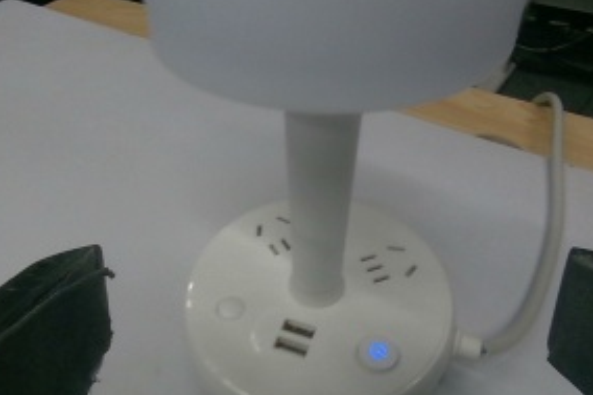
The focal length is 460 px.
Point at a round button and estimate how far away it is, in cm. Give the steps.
Pixel: (378, 350)
Edge pixels: (358, 354), (399, 354)
Apparent size = 399 − 358 = 41 px
Real size ≈ 1.6 cm
Depth = focal length × real size / apparent size = 460 × 1.6 / 41 = 18.0 cm
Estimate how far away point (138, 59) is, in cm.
41.0
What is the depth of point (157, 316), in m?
0.226
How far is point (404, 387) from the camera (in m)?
0.167
